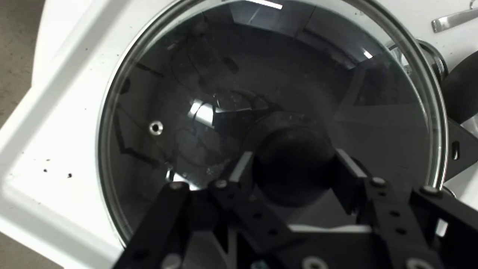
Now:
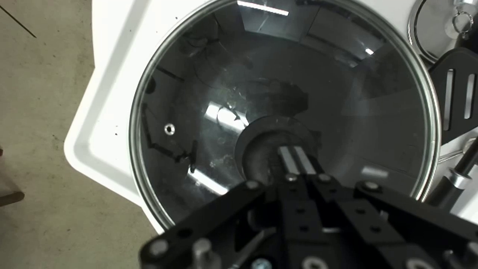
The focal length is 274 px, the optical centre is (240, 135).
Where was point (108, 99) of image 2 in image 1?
[43, 126]
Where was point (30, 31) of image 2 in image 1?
out of view
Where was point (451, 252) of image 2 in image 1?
on the gripper
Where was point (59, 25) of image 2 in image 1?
out of view
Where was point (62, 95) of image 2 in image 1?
out of view
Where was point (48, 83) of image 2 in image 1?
out of view
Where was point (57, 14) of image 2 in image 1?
out of view
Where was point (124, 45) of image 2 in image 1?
[77, 64]
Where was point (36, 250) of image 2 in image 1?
out of view
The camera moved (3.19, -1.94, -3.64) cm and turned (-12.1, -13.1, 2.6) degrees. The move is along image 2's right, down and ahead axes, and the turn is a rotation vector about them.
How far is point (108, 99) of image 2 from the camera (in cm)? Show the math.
Match in image 1: (43, 126)
Lens distortion: small
With the camera's turn undone = (43, 126) rotated by (12.1, 13.1, -2.6) degrees = (121, 78)
Shift in y = 78 − 99 = -21 px
Pixels from centre = 78 − 135 = -57 px
Depth = (focal length × move down − pixels from centre × move ahead) / shift = (274 × (-1.94) − (-57) × (-3.64)) / (-21) = (-531.56 − 207.48) / (-21) = -739.04 / (-21) = 35.2 cm
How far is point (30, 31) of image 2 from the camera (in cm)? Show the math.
Match in image 1: out of view, so can't triangulate
Depth by eye ≈ 115.1 cm
